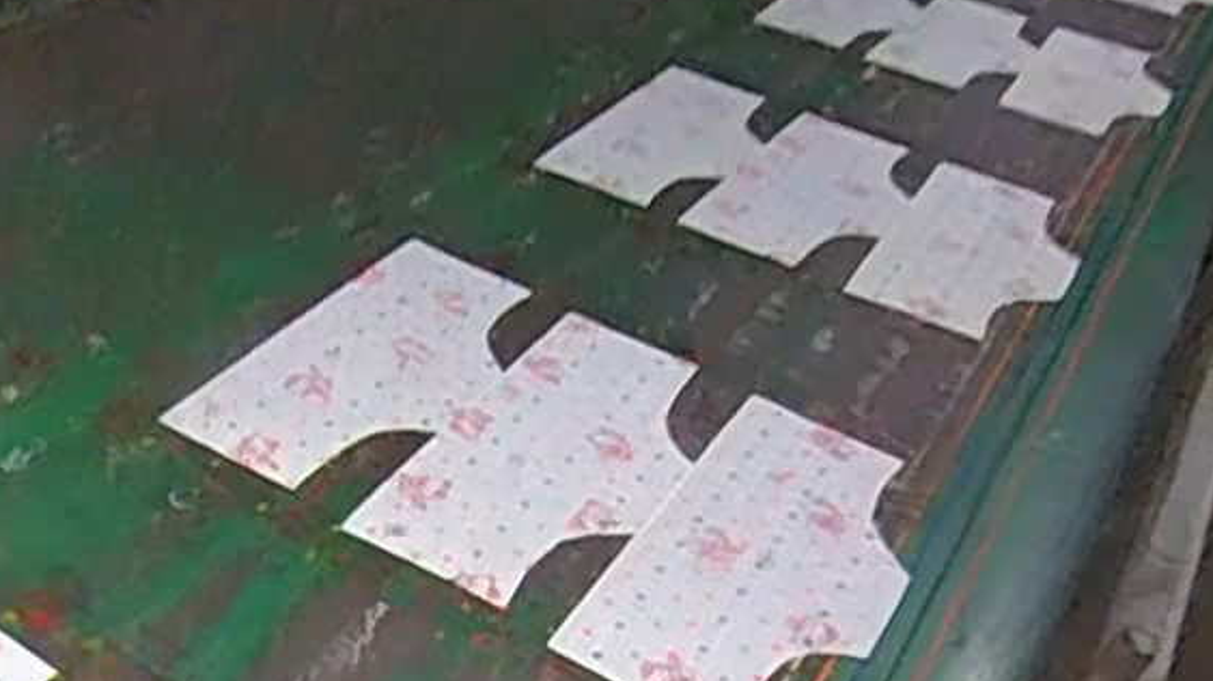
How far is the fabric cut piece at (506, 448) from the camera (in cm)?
88.1
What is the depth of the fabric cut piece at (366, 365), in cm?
94.5
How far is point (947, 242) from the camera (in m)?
1.171
